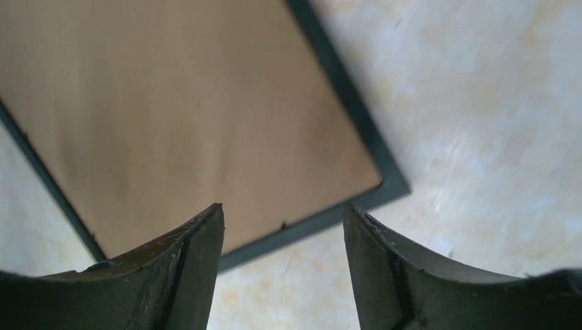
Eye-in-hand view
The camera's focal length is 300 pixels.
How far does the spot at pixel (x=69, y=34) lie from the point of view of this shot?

approx. 277 millimetres

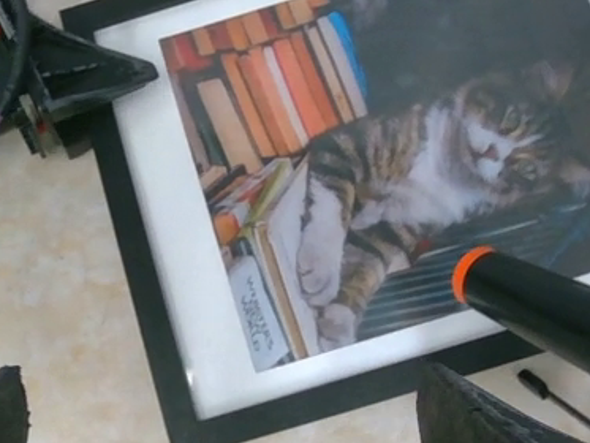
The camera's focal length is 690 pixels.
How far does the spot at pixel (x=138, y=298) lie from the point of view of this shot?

approx. 491 millimetres

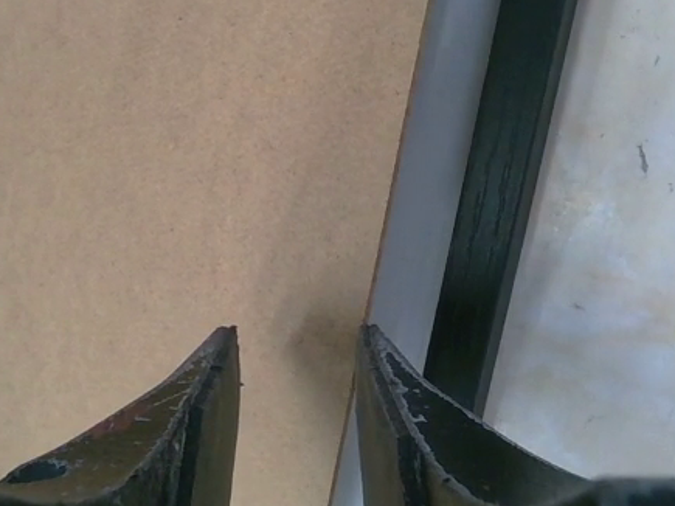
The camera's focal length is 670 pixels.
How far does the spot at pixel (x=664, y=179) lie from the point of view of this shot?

approx. 162 millimetres

